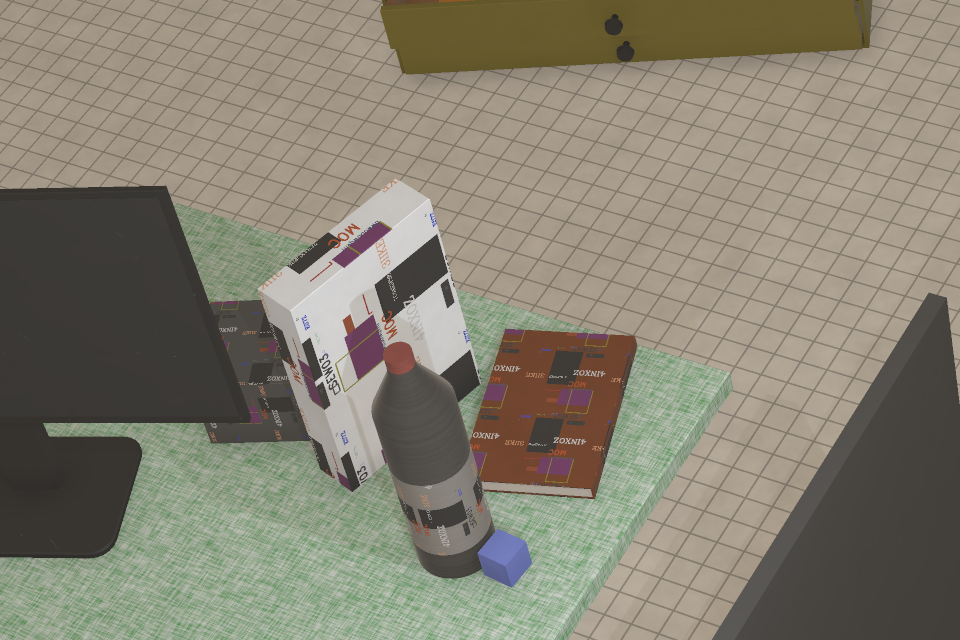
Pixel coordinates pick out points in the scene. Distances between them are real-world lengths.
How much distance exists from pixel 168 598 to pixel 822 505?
2.507ft

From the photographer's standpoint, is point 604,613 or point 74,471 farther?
point 604,613

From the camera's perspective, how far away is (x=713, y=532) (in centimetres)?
416.5

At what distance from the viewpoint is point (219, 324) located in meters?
3.547

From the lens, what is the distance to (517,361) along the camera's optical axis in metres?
3.534

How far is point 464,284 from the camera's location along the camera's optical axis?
456.4 centimetres

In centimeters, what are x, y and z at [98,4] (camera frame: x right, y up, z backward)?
(-62.2, 51.4, -515.7)

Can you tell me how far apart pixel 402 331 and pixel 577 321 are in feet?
3.575

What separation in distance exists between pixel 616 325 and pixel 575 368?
94.7 cm

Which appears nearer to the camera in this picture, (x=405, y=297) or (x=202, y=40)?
(x=405, y=297)

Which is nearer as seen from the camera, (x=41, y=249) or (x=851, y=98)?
(x=41, y=249)

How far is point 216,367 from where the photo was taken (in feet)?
10.901

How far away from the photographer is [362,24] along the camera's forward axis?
4998 mm

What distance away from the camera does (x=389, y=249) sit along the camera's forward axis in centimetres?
332.7

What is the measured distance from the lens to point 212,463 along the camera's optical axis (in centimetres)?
354.1

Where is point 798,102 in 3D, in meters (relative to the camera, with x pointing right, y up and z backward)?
(0.472, 0.322, -4.689)

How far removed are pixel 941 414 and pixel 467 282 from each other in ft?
4.526

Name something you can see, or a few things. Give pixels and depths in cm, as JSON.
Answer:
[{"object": "book", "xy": [551, 412], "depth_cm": 347.2}, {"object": "box", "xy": [359, 315], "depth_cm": 334.2}]
